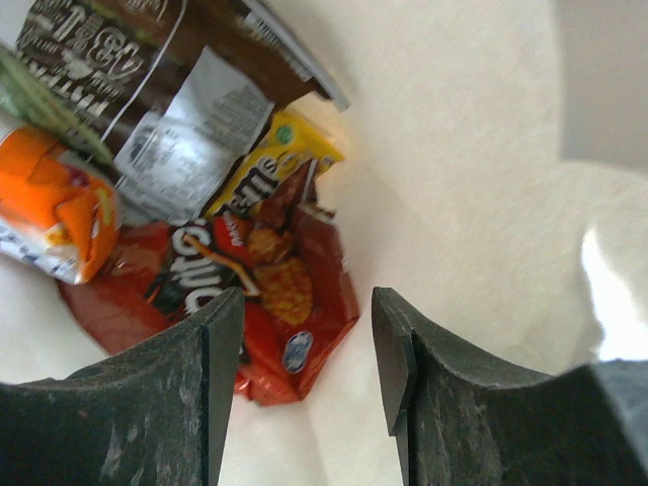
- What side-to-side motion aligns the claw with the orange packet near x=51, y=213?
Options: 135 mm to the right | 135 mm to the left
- 135 mm to the left
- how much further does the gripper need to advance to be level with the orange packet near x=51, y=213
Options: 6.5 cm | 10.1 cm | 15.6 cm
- 6.5 cm
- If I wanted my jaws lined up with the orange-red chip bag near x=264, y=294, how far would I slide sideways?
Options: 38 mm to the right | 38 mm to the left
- 38 mm to the left
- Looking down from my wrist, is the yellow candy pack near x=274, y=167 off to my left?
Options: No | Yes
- Yes
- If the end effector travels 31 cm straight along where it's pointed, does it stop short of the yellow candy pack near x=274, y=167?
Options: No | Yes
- No
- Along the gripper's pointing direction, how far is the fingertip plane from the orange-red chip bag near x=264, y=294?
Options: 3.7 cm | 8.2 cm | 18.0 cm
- 8.2 cm
